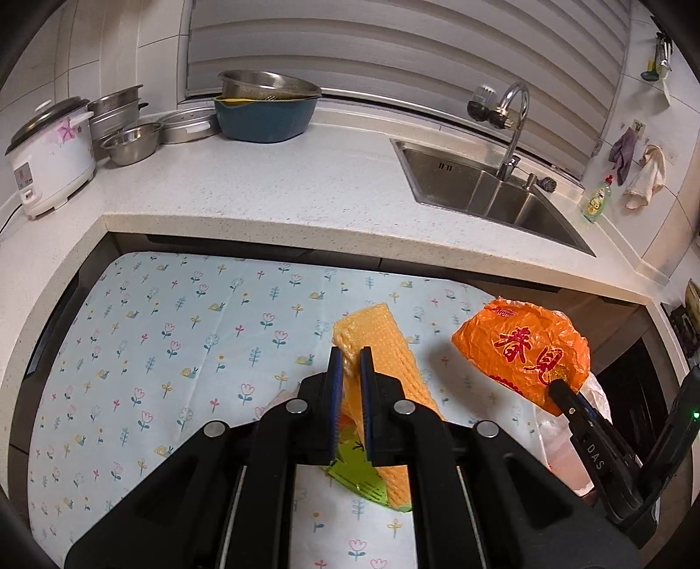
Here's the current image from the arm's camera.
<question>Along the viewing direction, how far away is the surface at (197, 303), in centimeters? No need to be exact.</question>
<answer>32 centimeters</answer>
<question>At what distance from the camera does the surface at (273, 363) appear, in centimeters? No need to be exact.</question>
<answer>28 centimeters</answer>
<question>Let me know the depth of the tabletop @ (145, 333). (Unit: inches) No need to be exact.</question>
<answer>11 inches</answer>
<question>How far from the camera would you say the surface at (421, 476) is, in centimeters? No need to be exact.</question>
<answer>5 centimeters</answer>
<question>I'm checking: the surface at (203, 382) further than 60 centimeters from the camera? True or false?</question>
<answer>false</answer>
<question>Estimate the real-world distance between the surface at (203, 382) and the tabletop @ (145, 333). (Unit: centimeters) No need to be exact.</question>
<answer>12 centimeters</answer>
